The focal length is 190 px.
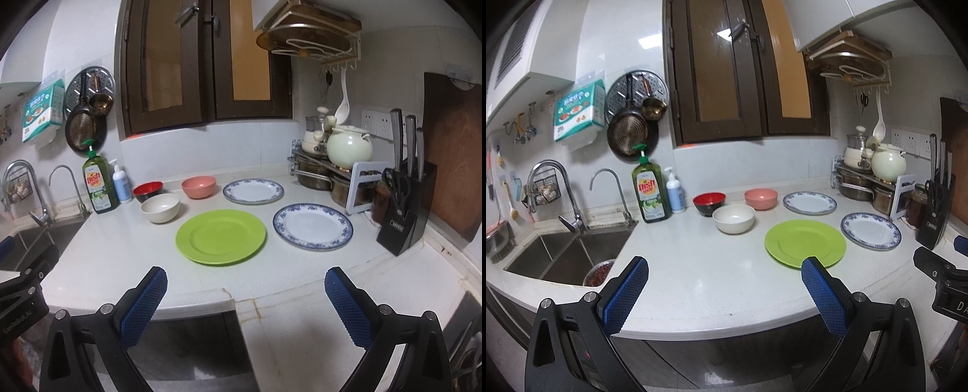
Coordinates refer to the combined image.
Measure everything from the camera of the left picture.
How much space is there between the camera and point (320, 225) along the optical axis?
0.49 m

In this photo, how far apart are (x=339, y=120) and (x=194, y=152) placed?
561 mm

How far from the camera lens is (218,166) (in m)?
0.80

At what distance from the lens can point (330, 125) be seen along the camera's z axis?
0.51m

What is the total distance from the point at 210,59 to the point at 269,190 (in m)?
0.61

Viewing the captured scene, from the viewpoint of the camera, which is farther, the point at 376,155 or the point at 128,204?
the point at 128,204

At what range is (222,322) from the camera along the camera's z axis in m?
0.32

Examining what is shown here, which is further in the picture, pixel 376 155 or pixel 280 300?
pixel 376 155

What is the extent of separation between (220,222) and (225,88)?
572mm

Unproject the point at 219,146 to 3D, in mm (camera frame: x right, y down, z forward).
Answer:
(-87, -202, 768)

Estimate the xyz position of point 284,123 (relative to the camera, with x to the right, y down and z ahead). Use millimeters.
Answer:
(185, -314, 779)

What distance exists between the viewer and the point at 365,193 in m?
0.52

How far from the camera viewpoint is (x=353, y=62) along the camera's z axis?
1.479ft

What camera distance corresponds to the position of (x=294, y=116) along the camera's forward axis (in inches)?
32.43

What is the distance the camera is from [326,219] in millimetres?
510

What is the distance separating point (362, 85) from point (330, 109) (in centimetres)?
17.8

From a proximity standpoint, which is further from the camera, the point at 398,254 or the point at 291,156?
the point at 291,156
